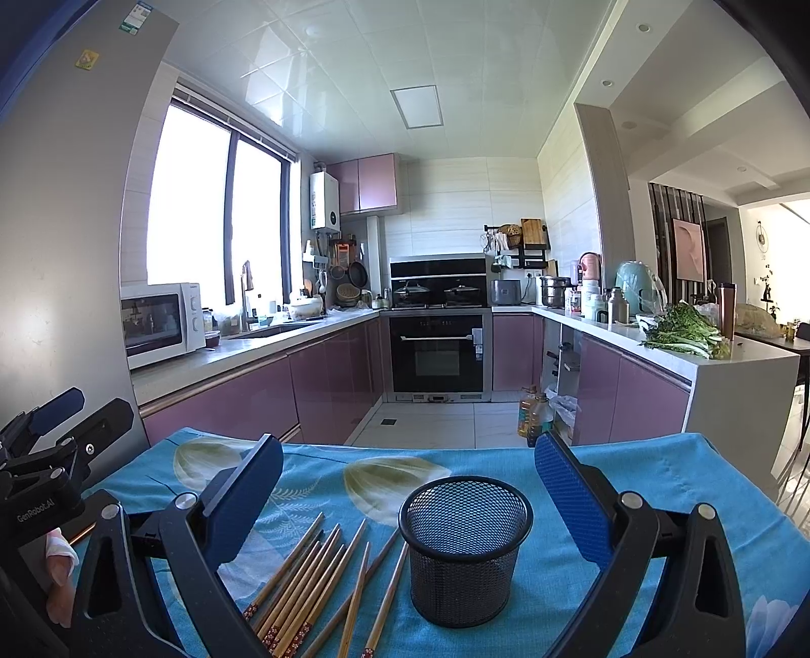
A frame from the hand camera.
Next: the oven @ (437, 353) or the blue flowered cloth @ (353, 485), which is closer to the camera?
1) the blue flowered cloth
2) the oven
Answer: 1
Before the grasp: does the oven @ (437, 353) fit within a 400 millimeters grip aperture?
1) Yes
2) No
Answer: 2
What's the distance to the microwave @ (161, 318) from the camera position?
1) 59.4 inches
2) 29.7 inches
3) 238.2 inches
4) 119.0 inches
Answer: 2
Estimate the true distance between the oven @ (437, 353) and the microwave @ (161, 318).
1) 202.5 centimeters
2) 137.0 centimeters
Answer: 1
